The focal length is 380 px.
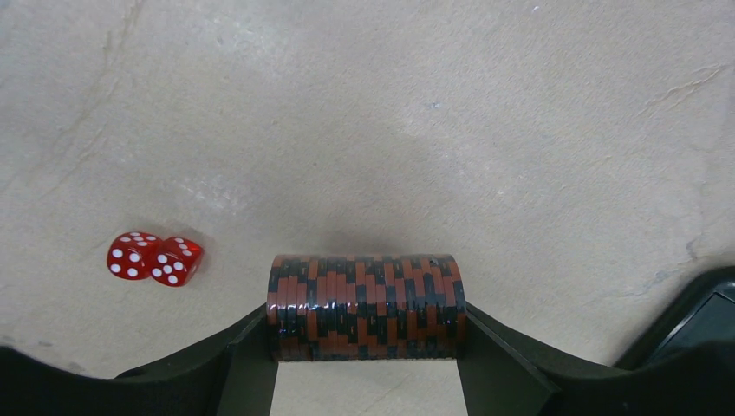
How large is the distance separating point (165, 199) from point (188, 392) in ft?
0.45

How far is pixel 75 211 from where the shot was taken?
0.18 metres

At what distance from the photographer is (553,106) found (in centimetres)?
17.3

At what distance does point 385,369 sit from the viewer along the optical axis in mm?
209

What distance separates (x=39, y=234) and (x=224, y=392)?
17.0cm

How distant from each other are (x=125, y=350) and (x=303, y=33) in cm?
18.9

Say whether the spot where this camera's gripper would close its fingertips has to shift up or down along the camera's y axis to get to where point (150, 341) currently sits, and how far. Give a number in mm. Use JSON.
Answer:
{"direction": "down", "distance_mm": 34}

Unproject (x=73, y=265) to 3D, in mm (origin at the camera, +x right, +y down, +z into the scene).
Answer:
(-152, 27, 188)

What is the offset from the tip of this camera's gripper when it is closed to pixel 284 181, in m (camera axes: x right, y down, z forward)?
(-0.040, -0.051, 0.033)

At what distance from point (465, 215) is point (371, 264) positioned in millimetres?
72

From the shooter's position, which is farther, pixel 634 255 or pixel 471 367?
pixel 634 255

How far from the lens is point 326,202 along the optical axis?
0.18m

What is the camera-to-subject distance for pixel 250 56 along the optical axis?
0.538ft

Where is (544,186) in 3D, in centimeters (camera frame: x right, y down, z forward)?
(8.3, -1.3, 18.3)

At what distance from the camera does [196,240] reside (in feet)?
0.61

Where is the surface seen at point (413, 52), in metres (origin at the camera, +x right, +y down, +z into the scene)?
(0.017, -0.071, 0.165)

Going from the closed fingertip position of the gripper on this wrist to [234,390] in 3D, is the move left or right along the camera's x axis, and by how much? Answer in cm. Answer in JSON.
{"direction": "left", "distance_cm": 3.0}

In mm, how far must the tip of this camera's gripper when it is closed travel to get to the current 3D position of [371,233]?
48

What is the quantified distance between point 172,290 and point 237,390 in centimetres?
12.7

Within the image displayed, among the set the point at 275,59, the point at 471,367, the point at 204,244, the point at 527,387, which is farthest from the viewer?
the point at 204,244

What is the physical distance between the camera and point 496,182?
0.596ft

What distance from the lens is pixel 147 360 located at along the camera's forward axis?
204 millimetres

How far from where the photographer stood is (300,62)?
0.17 m

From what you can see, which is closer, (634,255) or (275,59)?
(275,59)

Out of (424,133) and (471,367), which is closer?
(471,367)

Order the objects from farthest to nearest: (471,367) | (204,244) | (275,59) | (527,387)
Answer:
(204,244), (275,59), (471,367), (527,387)
